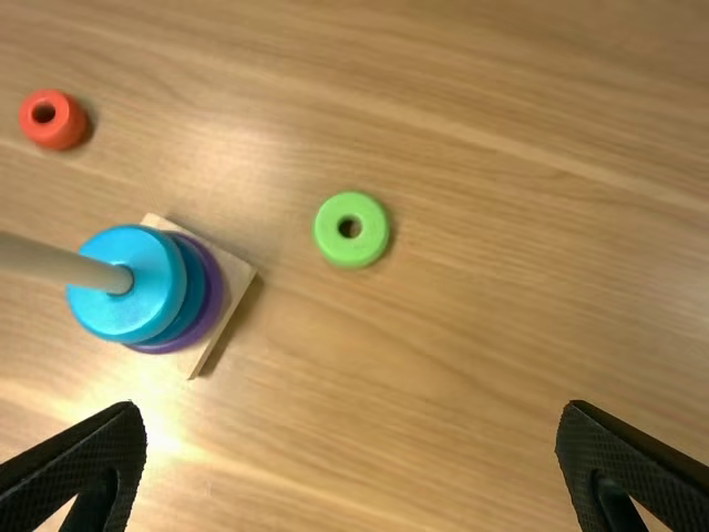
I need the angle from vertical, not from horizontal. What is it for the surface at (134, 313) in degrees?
88°
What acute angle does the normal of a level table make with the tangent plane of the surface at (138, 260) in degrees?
87°
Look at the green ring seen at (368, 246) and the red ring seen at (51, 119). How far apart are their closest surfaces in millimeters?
185 mm
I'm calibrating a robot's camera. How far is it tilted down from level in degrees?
80°
